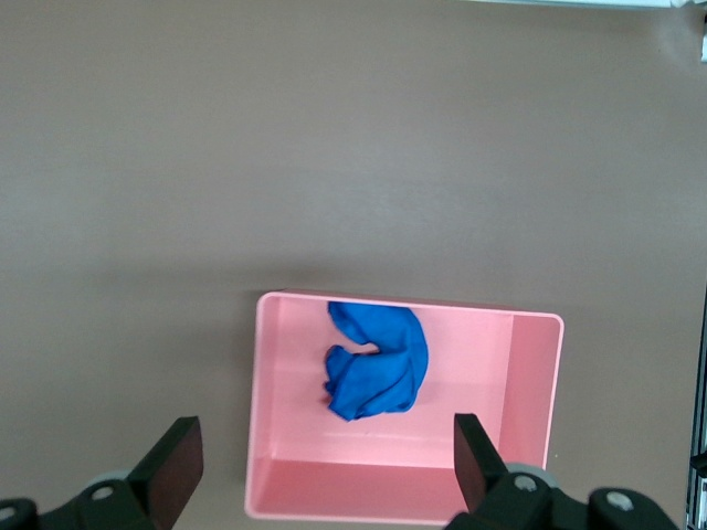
Left or right of the gripper: the pink bin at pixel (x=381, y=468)?
1: right
2: left
1: right
How much reach is still needed along the approach axis to get level with the pink bin?
1: 23 cm
2: 36 cm
2: 36 cm
Is the gripper going to be short of the cloth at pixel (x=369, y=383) even after moving 20 cm in the direction it points?
1: No
2: Yes
2: Yes
Please tell me if, in the camera image, the end effector must shift up or down to be aimed at the pink bin.
1: down
2: up
1: down
Would you need to slide right to line up with the cloth?
1: Yes
2: No
1: Yes
